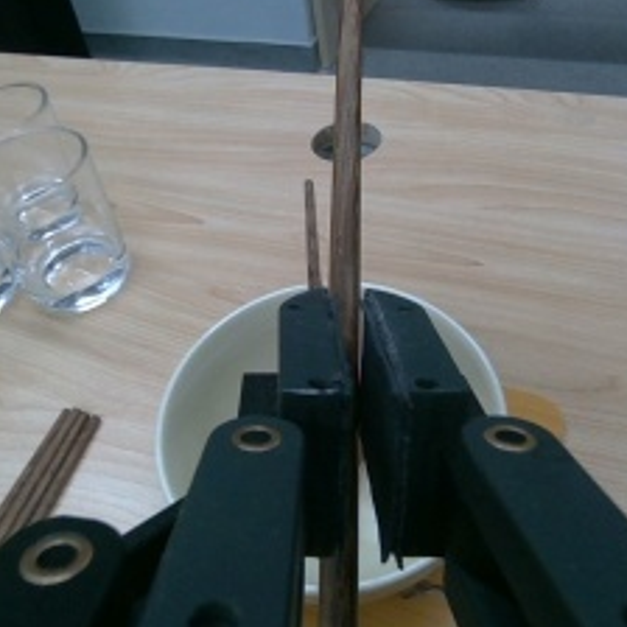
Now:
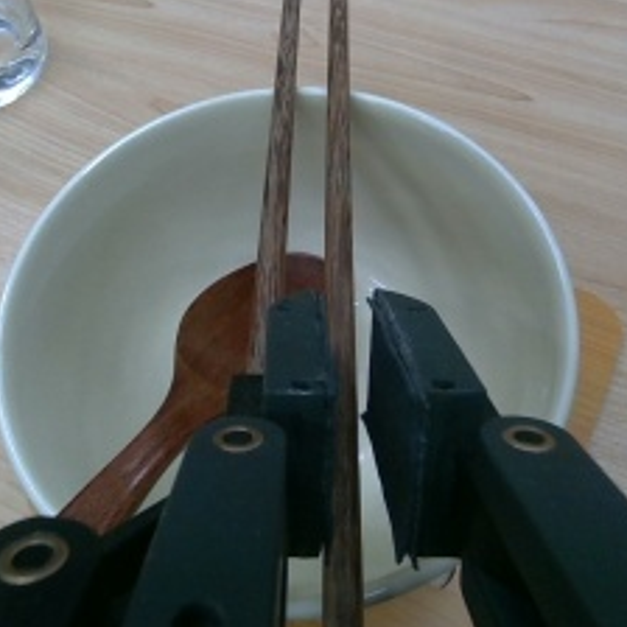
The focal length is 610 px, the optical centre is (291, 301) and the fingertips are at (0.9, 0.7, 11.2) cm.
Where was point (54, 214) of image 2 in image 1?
[180, 373]
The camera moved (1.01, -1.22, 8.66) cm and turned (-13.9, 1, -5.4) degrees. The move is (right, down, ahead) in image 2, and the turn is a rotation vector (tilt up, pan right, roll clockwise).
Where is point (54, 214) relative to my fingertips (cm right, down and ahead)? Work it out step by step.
Same point in image 1: (180, 373)
Lens distortion: small
Corrected for the turn = (180, 373) rotated by (13.9, -1, 5.4) degrees = (169, 213)
Disparity in x = 169 − 54 = 115 px
Pixels from centre = 169 − 291 = -122 px
Depth = (focal length × move right − pixels from centre × move ahead) ÷ disparity = (610 × 1.01 − (-122) × 8.66) ÷ 115 = (616.1 − (-1056.52)) ÷ 115 = 1672.62 ÷ 115 = 14.5 cm
Right of the camera = (x − centre x) × depth ÷ focal length = (54 − 291) × 14.5 ÷ 610 = -5.6 cm
Down from the camera = (y − centre y) × depth ÷ focal length = (214 − 301) × 14.5 ÷ 610 = -2.1 cm
Offset = (right, down, depth) − fingertips = (-5.6, -2.1, 14.5) − (0.9, 0.7, 11.2) = (-6.5, -2.8, 3.3) cm
Between the fingers? no
